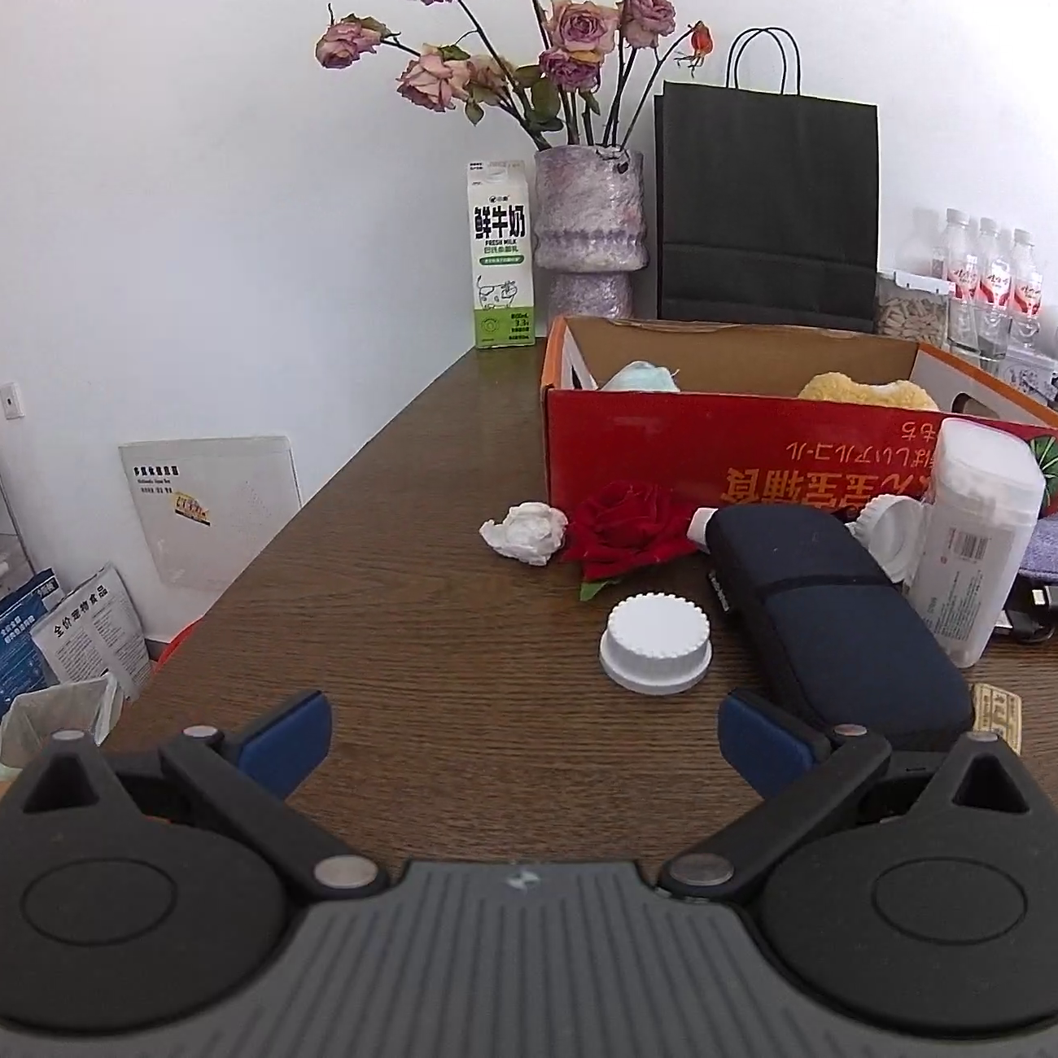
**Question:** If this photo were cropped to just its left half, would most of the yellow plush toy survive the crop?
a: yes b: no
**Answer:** b

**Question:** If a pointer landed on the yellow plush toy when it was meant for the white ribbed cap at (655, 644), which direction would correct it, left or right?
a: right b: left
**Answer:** b

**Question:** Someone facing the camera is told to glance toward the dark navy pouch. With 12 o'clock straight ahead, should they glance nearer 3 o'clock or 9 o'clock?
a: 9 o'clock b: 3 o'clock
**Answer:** a

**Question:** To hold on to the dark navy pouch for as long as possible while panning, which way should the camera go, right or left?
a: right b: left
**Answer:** a

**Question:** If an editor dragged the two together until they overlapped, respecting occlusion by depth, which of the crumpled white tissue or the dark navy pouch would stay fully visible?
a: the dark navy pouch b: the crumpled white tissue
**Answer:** a

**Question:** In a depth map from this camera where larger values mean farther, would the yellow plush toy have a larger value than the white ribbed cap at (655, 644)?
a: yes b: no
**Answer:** a

